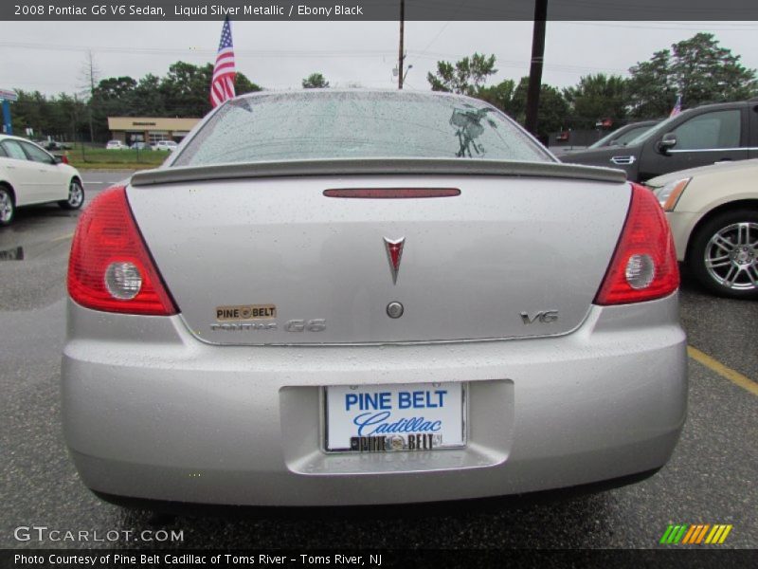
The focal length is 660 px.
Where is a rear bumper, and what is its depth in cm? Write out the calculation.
Position in the image: (275, 413)
Endpoints: (66, 418), (682, 404)
Size in the image = sqrt((682 - 66)^2 + (418 - 404)^2) = 616 px
Physical size ≈ 140.6 cm
Depth = focal length * physical size / size in the image = 660 * 140.6 / 616 = 150.6 cm
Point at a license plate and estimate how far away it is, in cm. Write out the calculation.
Position in the image: (394, 416)
Endpoints: (326, 420), (464, 414)
Size in the image = sqrt((464 - 326)^2 + (420 - 414)^2) = 138 px
Physical size ≈ 31.9 cm
Depth = focal length * physical size / size in the image = 660 * 31.9 / 138 = 152.6 cm
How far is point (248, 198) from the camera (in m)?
1.537
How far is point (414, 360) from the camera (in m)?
1.518
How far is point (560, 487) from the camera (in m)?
1.556
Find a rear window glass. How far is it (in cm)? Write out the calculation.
Position in the image: (356, 131)
Endpoints: (189, 142), (538, 145)
Size in the image = sqrt((538 - 189)^2 + (145 - 142)^2) = 349 px
Physical size ≈ 118.5 cm
Depth = focal length * physical size / size in the image = 660 * 118.5 / 349 = 224.1 cm
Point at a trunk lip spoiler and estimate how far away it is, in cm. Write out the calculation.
Position in the image: (377, 170)
Endpoints: (135, 174), (620, 170)
Size in the image = sqrt((620 - 135)^2 + (174 - 170)^2) = 485 px
Physical size ≈ 116.9 cm
Depth = focal length * physical size / size in the image = 660 * 116.9 / 485 = 159.1 cm
